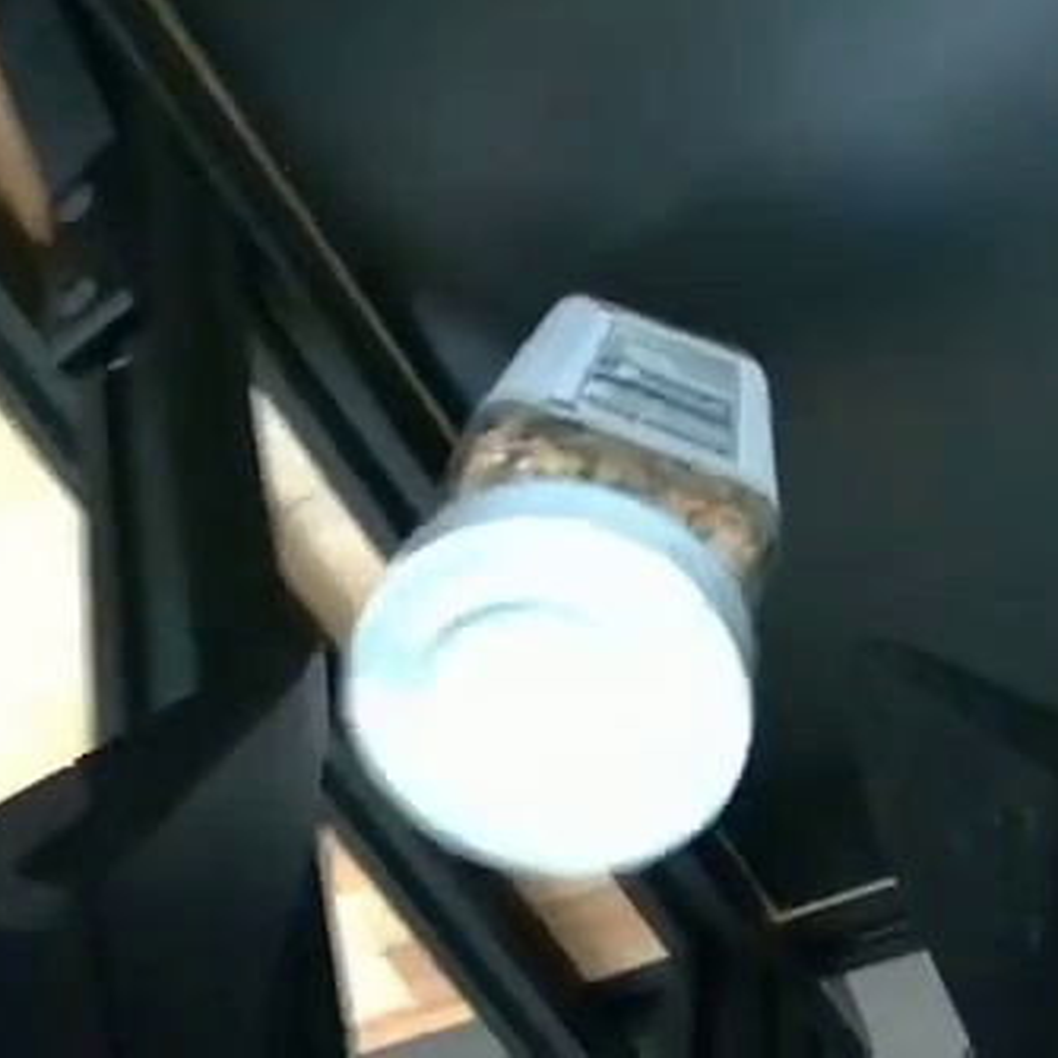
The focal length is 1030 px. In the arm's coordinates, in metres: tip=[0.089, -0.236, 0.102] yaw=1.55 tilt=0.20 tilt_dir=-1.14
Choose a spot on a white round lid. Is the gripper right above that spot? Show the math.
White round lid: pixel (552, 707)
Spot straight below the gripper: (591, 677)
Error right in the picture ≈ -0.004 m
Error up in the picture ≈ -0.004 m
Picture right, in the arm's axes = (cos(yaw), sin(yaw)) = (cos(1.55), sin(1.55)) = (0.021, 1.000)
Picture up, in the arm's axes = (-sin(yaw), cos(yaw)) = (-1.000, 0.021)
Move = error right · picture right + error up · picture up = -0.004 · (0.021, 1.000) + (-0.004) · (-1.000, 0.021) = (0.004, -0.004) m
Target = tip + move = (0.089, -0.236) + (0.004, -0.004) = (0.093, -0.240) m
Distance to move = √(0.004² + (-0.004)²) = 0.006 m
Lined up (within 0.02 m)? 0.006 < 0.02, so yes
